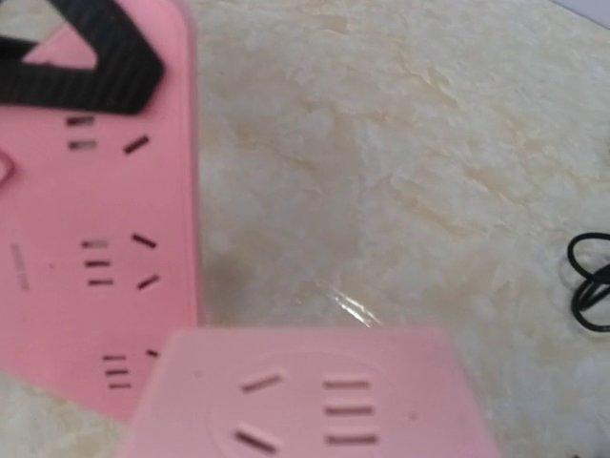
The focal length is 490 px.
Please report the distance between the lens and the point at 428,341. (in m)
About 0.088 m.
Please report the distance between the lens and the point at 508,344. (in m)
About 0.280 m.
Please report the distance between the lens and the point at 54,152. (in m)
About 0.116 m.
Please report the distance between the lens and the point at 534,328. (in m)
About 0.285 m.
